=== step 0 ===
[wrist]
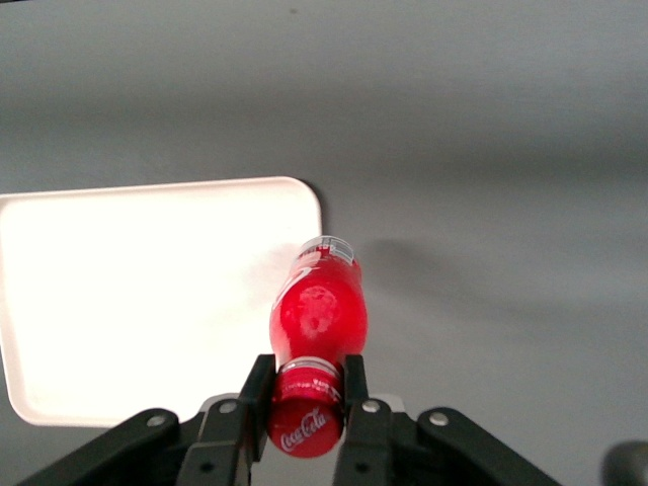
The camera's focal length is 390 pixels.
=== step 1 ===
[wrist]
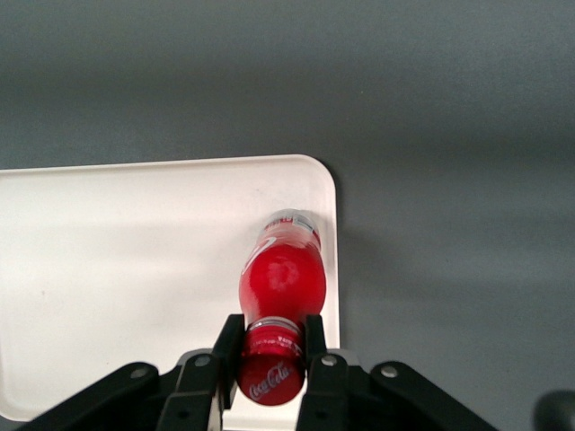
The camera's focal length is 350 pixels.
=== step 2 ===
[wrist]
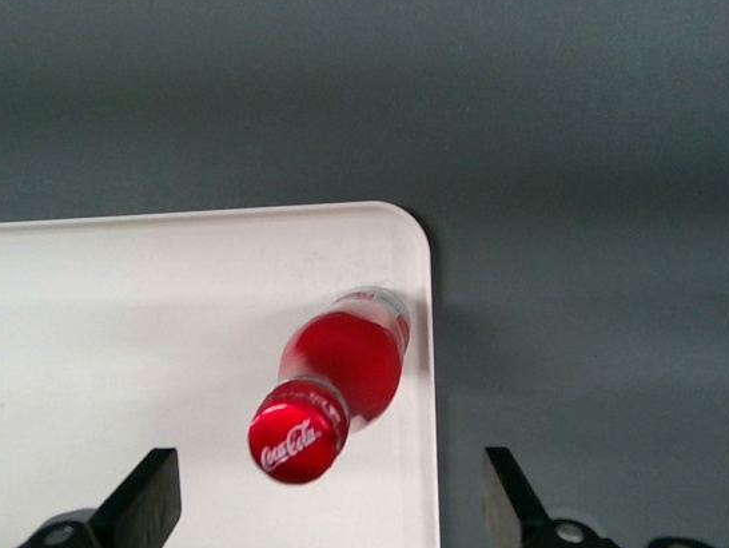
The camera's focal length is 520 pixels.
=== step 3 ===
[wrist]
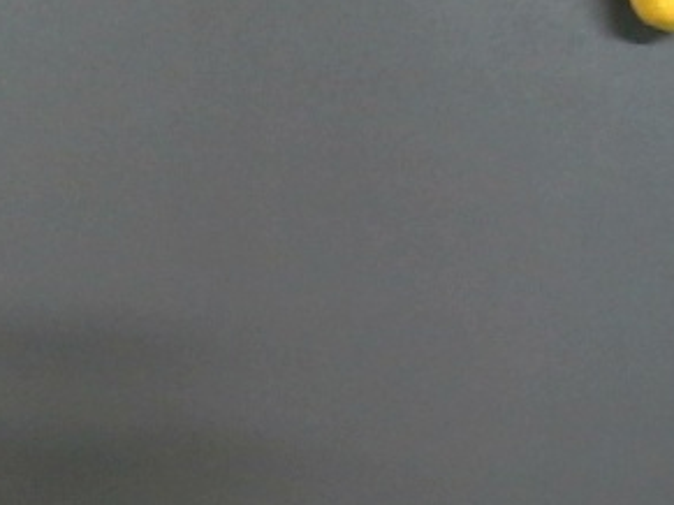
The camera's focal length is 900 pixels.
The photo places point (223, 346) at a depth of 0.516 metres.
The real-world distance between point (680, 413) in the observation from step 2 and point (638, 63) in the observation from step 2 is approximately 0.210 metres.
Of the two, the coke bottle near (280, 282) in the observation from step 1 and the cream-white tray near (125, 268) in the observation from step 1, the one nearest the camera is the coke bottle.
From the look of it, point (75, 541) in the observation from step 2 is 0.093 metres from the camera.
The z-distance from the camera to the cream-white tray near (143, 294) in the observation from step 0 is 0.417 metres.
